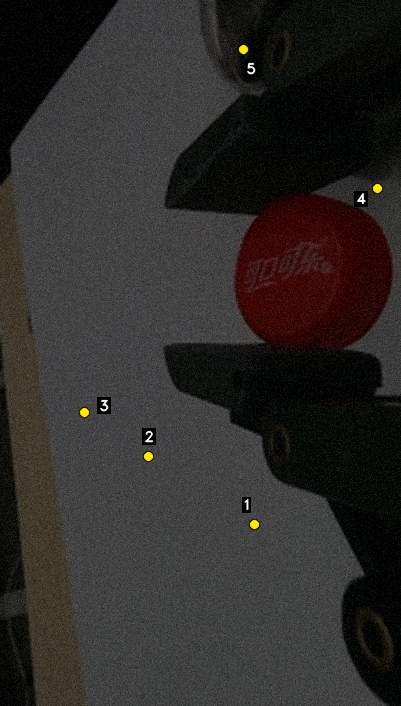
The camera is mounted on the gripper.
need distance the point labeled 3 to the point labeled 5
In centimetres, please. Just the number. 31.1
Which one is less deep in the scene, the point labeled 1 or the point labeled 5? point labeled 5
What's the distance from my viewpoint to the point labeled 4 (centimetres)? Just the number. 26.6
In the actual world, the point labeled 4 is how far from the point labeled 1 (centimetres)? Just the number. 20.9
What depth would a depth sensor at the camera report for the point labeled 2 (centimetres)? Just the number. 35.6
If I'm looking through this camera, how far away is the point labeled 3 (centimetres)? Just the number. 41.3
